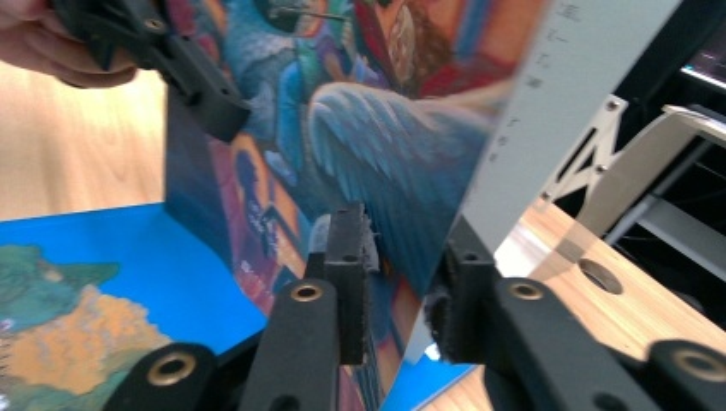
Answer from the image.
Please tell me whether pixel (71, 327) or pixel (641, 101) is farther from the camera. Tell me briefly. For pixel (71, 327) versus pixel (641, 101), the deeper object is pixel (641, 101).
What's the distance to pixel (478, 95) from the camera position? No need to be exact. Tell me briefly. From the viewpoint of this photo, pixel (478, 95) is 0.08 meters away.
quick q: pixel (309, 309) farther from cam than pixel (404, 298)? (yes/no) no
Which of the two, pixel (47, 134) or pixel (394, 208), is further from the camera? Tell me briefly. Between pixel (47, 134) and pixel (394, 208), the one lying at greater depth is pixel (47, 134).
